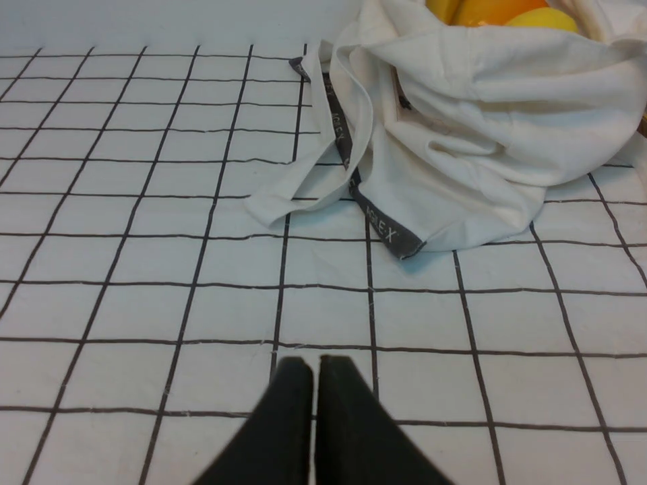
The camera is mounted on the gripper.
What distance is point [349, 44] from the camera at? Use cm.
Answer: approximately 41.0 centimeters
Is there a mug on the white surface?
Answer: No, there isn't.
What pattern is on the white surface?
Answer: It has a grid of black lines.
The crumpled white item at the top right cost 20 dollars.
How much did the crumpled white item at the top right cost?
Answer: 20 dollars
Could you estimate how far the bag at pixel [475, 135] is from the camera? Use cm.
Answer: approximately 36.9 centimeters
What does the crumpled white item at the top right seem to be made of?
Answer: It seems to be made of soft cloth.
